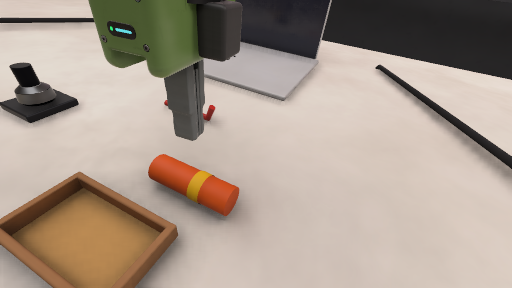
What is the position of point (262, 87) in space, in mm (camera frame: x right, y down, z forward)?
(15, -134, 535)

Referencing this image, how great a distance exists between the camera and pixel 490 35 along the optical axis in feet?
5.994

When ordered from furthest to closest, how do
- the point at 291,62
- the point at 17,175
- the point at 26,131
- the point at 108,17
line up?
the point at 291,62
the point at 26,131
the point at 17,175
the point at 108,17

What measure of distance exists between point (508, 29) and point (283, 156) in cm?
256.0

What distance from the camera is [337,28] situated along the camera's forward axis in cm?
226.6

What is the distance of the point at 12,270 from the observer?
20.2 centimetres

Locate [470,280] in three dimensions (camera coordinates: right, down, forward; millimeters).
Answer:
(225, 143, 236)

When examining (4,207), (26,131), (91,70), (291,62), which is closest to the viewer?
(4,207)

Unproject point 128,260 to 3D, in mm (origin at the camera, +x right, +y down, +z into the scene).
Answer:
(-122, 111, 216)

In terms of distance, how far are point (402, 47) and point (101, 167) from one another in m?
2.583

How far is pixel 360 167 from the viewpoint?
1.188ft

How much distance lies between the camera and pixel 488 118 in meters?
0.557

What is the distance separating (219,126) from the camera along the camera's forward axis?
41.4 centimetres

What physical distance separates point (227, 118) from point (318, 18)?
0.480 m

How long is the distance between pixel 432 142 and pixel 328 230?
333mm

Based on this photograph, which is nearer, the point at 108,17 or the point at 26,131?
the point at 108,17

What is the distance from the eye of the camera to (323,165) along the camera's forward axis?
1.171 feet

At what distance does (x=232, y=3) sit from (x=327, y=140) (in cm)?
31.1

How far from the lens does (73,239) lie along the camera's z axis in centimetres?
22.6

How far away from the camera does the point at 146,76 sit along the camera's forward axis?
55.2 cm

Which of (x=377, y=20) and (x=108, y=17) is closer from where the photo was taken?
(x=108, y=17)

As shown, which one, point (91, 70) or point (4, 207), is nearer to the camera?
point (4, 207)

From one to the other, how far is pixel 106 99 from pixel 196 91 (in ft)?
1.143
